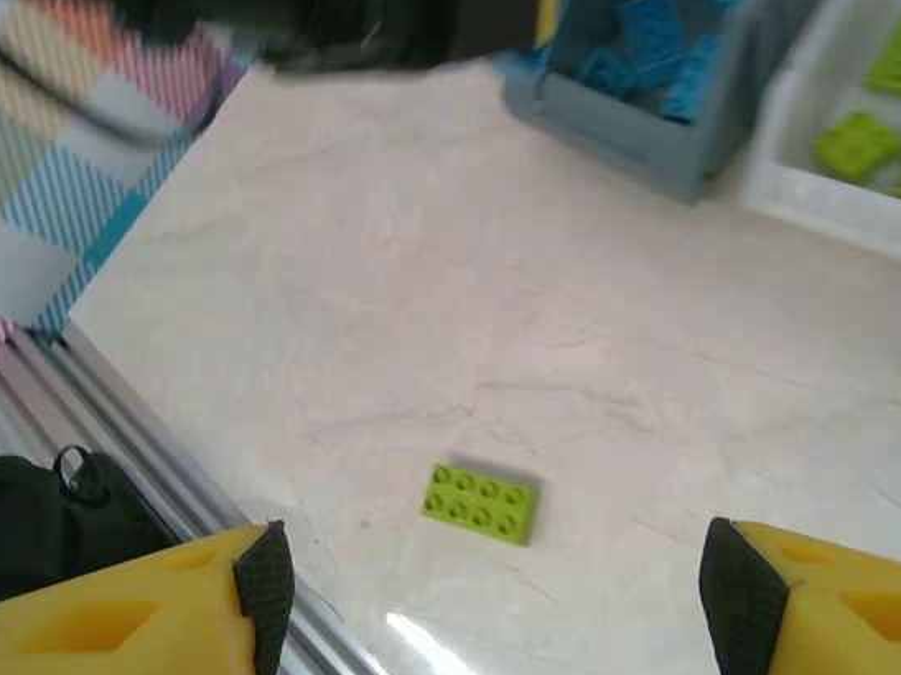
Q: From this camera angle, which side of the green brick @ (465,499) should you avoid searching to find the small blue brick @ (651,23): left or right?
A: Left.
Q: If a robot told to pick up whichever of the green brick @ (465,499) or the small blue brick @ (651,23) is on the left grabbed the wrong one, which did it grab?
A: The small blue brick.
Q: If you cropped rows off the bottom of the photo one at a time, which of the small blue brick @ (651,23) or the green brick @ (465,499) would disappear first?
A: The green brick.
